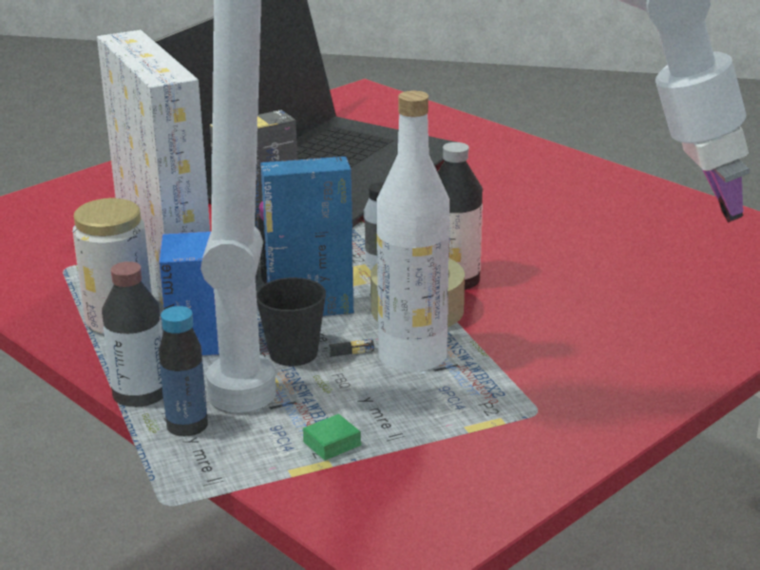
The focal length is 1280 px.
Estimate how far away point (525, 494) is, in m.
1.203
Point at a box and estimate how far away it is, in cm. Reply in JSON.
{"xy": [311, 226], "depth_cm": 144.8}
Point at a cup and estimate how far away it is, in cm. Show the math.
Location: (292, 327)
Edges: (290, 277), (290, 366)
Size in pixels = 366 − 277 = 89 px
Actual size ≈ 10.0 cm
Distance = focal length × actual size ÷ size in pixels = 1280 × 10.0 ÷ 89 = 143.8 cm
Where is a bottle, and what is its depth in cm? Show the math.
Location: (412, 249)
Edges: (413, 91), (413, 370)
Size in pixels = 370 − 91 = 279 px
Actual size ≈ 30.6 cm
Distance = focal length × actual size ÷ size in pixels = 1280 × 30.6 ÷ 279 = 140.4 cm
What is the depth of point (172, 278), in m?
1.381
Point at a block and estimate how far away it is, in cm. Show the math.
Location: (332, 436)
Edges: (309, 446), (355, 427)
Size in pixels = √((355 − 309)² + (446 − 427)²) = 50 px
Actual size ≈ 4.9 cm
Distance = focal length × actual size ÷ size in pixels = 1280 × 4.9 ÷ 50 = 125.4 cm
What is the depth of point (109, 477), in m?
2.482
